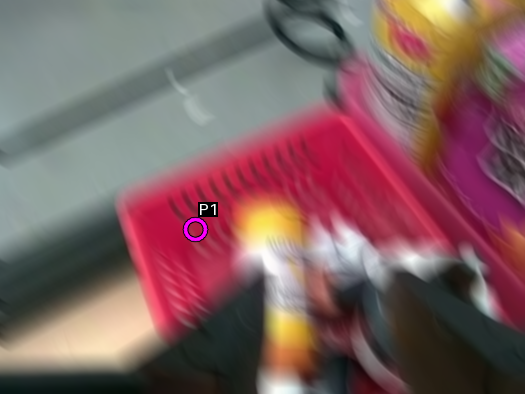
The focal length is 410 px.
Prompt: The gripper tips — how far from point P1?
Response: 109 millimeters

